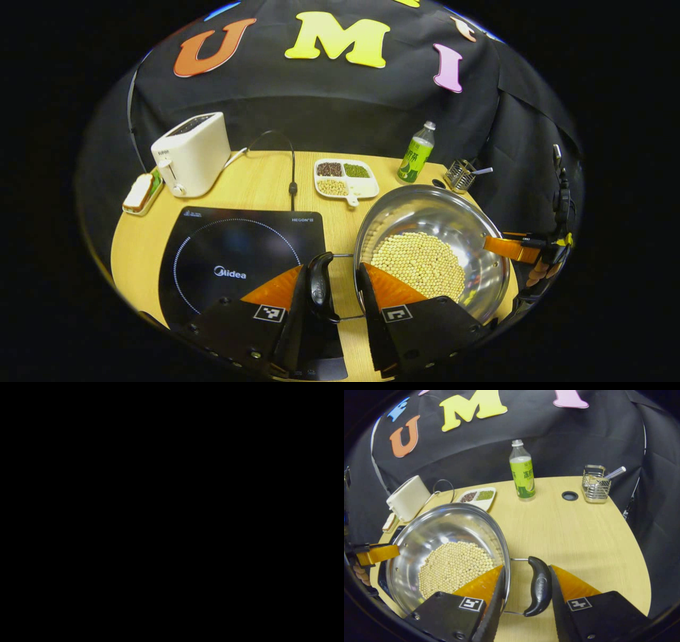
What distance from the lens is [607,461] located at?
49.4cm

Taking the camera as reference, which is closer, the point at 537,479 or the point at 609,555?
the point at 609,555

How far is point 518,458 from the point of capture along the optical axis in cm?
31.9

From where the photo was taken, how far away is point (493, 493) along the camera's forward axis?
0.471 metres

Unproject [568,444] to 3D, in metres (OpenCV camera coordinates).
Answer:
(0.261, -0.392, 0.492)

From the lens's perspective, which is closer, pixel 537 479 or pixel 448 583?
pixel 448 583

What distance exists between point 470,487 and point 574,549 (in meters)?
0.535

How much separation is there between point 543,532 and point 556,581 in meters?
0.212

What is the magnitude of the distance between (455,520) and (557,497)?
31.4 cm

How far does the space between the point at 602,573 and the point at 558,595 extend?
0.623 feet

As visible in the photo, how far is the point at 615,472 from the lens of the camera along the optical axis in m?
0.243

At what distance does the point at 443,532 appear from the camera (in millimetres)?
260

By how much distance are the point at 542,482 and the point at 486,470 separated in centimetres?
32.9

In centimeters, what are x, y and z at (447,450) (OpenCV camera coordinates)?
(-36.7, -40.7, 56.2)

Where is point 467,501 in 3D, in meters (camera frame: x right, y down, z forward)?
(-0.170, -0.062, 0.473)

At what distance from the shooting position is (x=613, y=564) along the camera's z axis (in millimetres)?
194

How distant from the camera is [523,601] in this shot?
19.0 cm

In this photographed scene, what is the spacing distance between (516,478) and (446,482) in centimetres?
54.4

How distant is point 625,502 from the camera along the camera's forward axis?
62.7 centimetres

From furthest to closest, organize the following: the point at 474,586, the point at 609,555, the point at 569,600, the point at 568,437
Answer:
the point at 568,437 > the point at 609,555 > the point at 474,586 > the point at 569,600

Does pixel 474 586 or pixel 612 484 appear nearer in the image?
pixel 474 586

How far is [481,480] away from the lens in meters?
0.699

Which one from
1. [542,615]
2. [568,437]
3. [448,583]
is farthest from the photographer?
[568,437]
